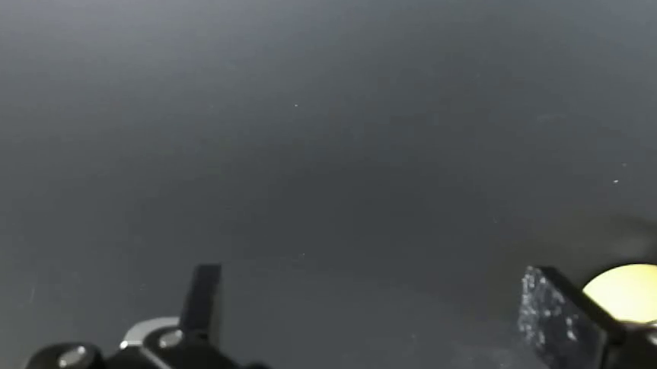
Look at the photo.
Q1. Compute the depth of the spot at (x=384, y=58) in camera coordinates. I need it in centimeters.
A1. approx. 41.9cm

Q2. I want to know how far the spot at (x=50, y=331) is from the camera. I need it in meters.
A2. approx. 0.579m

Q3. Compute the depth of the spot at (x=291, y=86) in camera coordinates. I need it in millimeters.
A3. approx. 438mm

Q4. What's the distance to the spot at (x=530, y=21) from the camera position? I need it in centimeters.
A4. approx. 39.6cm

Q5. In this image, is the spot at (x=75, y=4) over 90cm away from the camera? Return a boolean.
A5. false

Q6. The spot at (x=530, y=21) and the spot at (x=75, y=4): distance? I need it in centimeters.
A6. approx. 34.3cm

